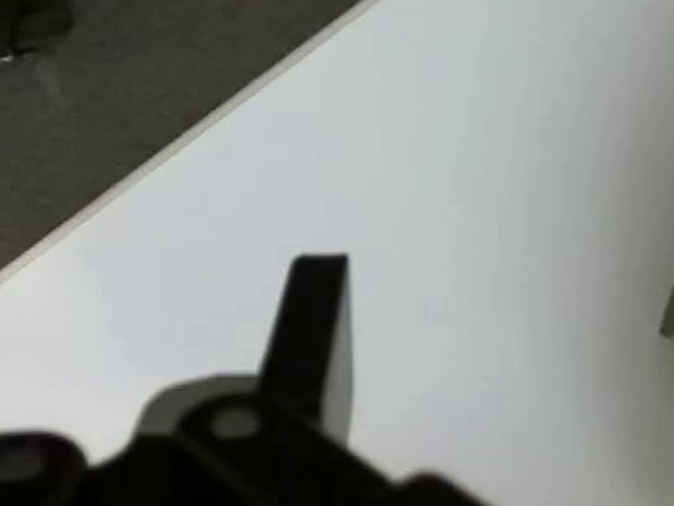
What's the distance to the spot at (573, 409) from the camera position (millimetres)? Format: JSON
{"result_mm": 291}

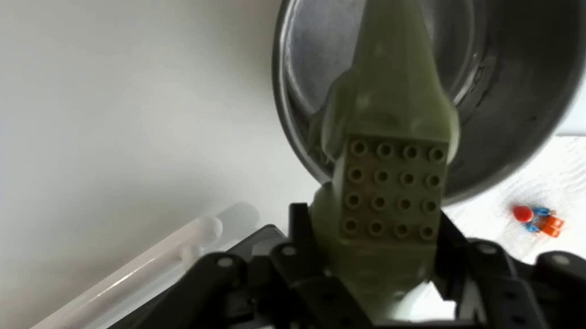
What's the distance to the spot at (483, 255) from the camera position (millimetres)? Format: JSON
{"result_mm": 121}

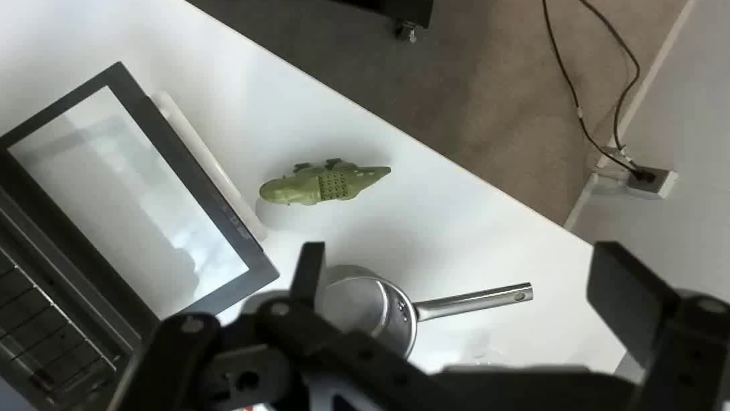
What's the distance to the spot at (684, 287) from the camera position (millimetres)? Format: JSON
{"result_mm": 1147}

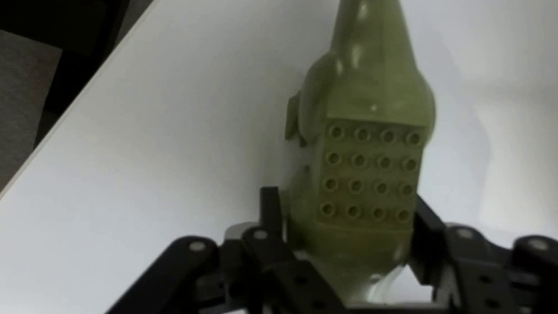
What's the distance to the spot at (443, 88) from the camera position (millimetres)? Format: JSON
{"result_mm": 182}

